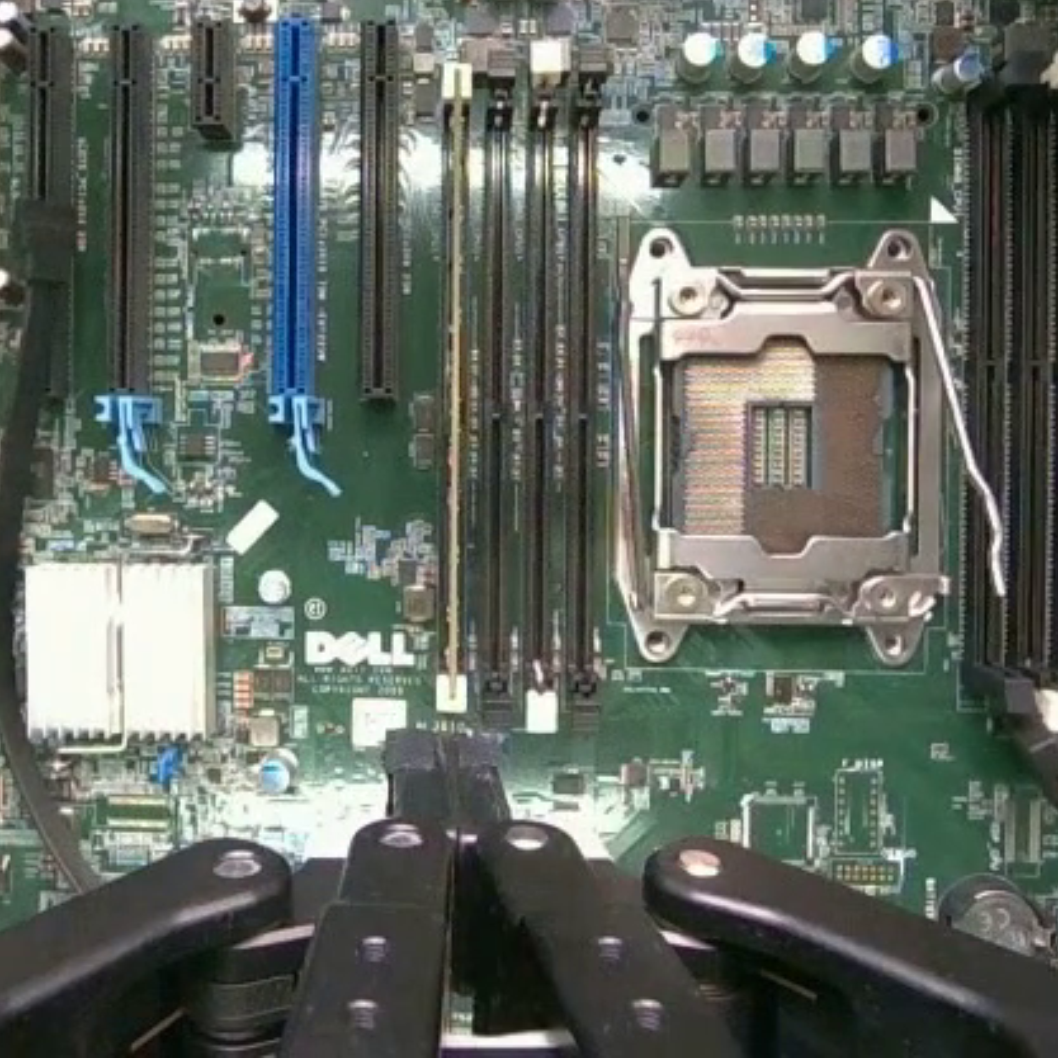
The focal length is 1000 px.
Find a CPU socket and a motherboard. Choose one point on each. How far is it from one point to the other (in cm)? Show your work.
CPU socket: at (782, 412), depth ≈ 23.7 cm
Motherboard: at (612, 328), depth ≈ 24.0 cm
Difference in the image plane ≈ 4.5 cm
Depth difference = 24.0 − 23.7 = 0.3 cm
Straight-line distance = √(difference in the image plane² + depth difference²) = √(4.5² + 0.3²) = 4.5 cm
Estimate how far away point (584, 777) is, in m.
0.242
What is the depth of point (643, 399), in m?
0.240
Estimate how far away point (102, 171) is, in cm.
24.9
